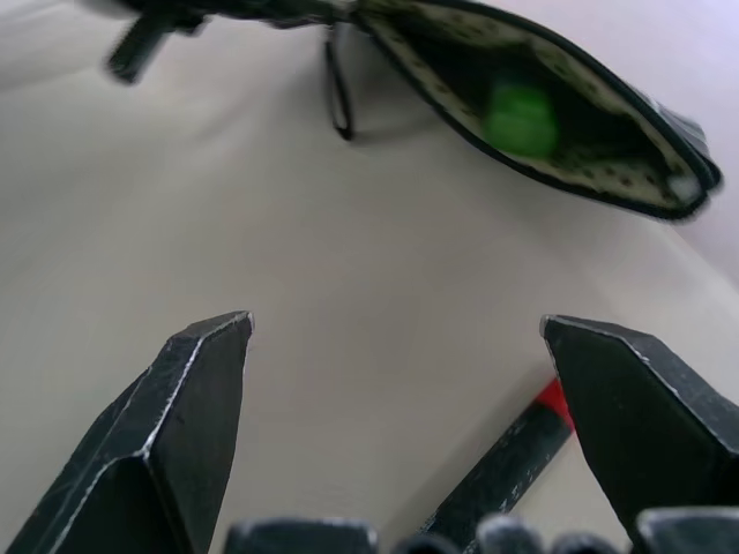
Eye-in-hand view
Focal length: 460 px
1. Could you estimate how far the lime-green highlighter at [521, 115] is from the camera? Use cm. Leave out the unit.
20.0
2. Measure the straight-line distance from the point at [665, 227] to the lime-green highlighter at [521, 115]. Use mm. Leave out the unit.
86
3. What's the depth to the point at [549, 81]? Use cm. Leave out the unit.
19.1
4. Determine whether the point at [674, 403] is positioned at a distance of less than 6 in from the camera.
Yes.
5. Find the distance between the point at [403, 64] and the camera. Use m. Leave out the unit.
0.217
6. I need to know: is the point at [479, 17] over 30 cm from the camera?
No.
